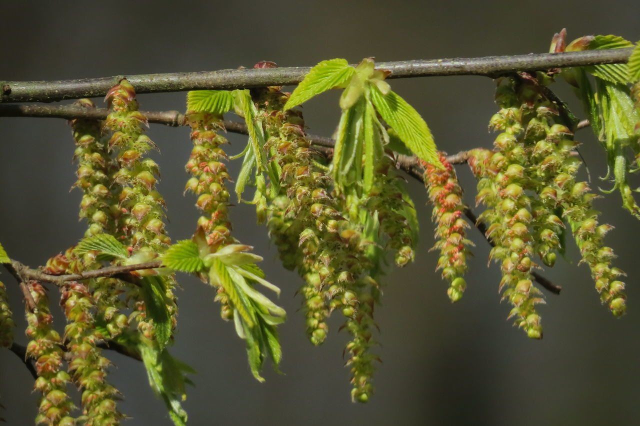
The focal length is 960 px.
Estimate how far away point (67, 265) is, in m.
0.174
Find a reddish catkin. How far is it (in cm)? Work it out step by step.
Position in the image: (448, 224)
Opposite edges: (440, 153), (458, 299)
Apparent size = √((458 − 440)² + (299 − 153)²) = 147 px
Actual size ≈ 2.5 cm
Depth = focal length × actual size ÷ apparent size = 960 × 2.5 ÷ 147 = 16.3 cm
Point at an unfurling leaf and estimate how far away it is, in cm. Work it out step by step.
Position in the image: (406, 125)
Opposite edges: (373, 86), (441, 167)
Apparent size = √((441 − 373)² + (167 − 86)²) = 106 px
Actual size ≈ 1.8 cm
Depth = focal length × actual size ÷ apparent size = 960 × 1.8 ÷ 106 = 16.3 cm
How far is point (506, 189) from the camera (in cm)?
15.6
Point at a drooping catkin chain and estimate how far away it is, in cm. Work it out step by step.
Position in the image: (320, 241)
Opposite edges: (267, 87), (369, 394)
Apparent size = √((369 − 267)² + (394 − 87)²) = 324 px
Actual size ≈ 5.4 cm
Depth = focal length × actual size ÷ apparent size = 960 × 5.4 ÷ 324 = 16.0 cm
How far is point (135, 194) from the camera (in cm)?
15.8
